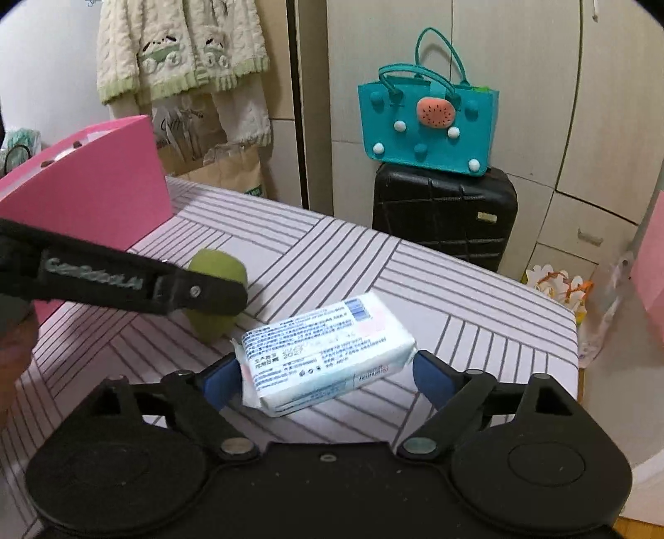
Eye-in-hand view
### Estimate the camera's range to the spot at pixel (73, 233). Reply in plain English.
19.1 cm, roughly.

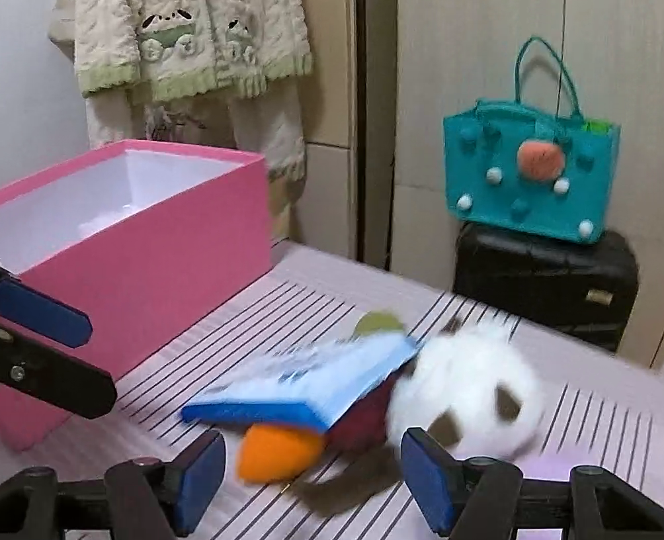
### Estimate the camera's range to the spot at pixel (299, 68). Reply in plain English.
110.6 cm, roughly.

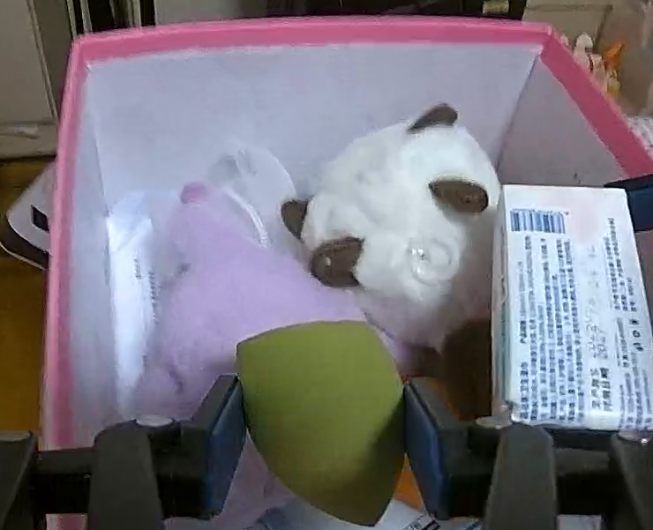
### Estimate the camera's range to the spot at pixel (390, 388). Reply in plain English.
14.6 cm, roughly.

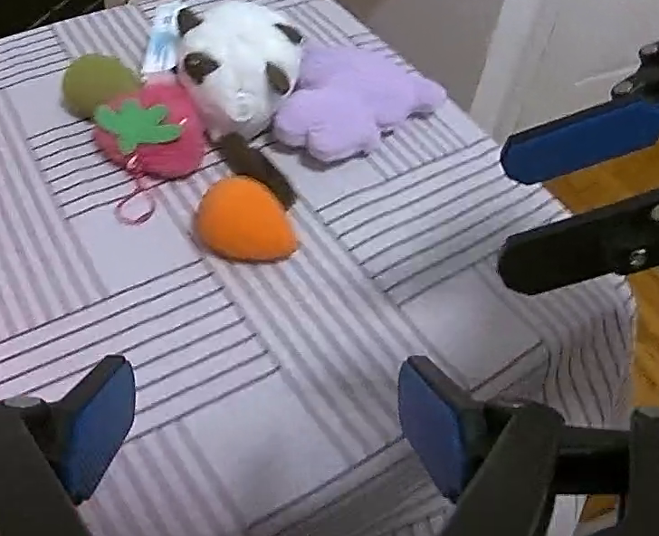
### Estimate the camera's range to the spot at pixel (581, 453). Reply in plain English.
9.4 cm, roughly.

